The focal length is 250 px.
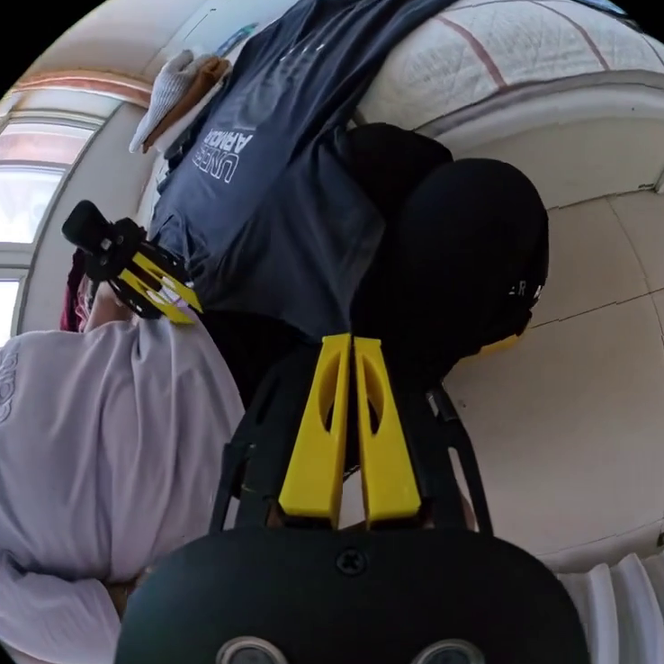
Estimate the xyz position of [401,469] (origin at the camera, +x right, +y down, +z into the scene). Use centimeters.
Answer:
(1.9, 3.8, 6.1)

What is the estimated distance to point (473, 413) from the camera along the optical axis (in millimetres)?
581

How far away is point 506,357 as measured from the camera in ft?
1.793

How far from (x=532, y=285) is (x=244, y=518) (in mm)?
275

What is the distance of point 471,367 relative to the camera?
23.72 inches

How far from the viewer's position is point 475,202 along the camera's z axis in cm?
17.6

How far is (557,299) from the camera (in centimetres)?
47.9

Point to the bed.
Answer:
(537, 49)

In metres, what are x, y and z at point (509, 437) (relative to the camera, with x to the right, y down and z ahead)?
(0.458, 0.260, 0.506)

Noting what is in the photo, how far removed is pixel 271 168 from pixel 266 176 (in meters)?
0.012

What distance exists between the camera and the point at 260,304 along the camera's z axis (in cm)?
30.2

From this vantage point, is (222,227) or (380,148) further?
(222,227)

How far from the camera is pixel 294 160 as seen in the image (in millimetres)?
253

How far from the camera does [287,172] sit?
26.0 centimetres

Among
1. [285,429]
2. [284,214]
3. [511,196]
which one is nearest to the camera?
[285,429]

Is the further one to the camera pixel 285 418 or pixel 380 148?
pixel 380 148

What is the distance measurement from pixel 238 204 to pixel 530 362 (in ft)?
2.275

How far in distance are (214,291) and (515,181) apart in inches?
14.36
